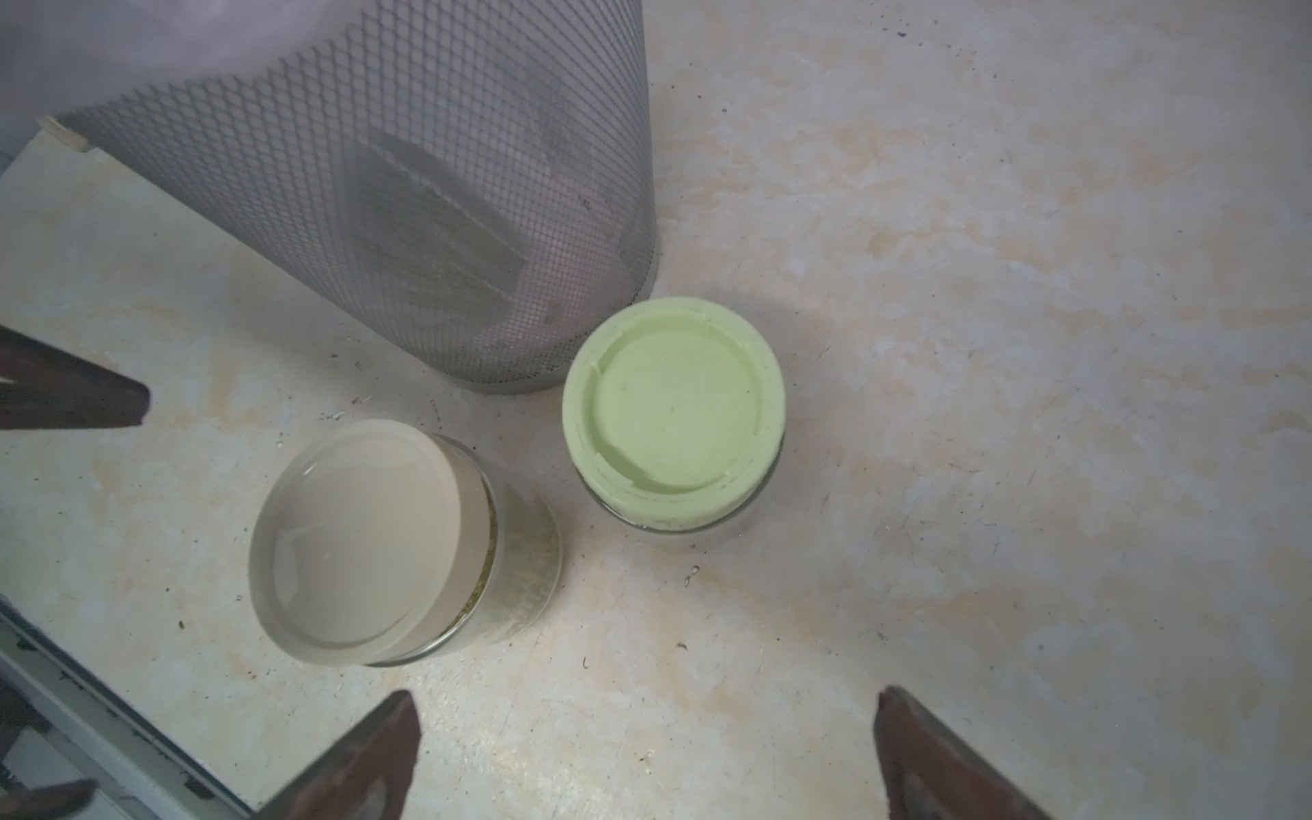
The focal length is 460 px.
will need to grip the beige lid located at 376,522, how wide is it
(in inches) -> It measures about 3.1 inches.
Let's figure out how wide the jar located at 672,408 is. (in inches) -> Looks like 3.0 inches.
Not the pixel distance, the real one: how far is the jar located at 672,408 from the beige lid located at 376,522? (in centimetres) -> The distance is about 10.6 centimetres.
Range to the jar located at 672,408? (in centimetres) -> Roughly 15.9 centimetres from the viewpoint.
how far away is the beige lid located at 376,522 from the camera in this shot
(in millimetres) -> Close to 154 millimetres.
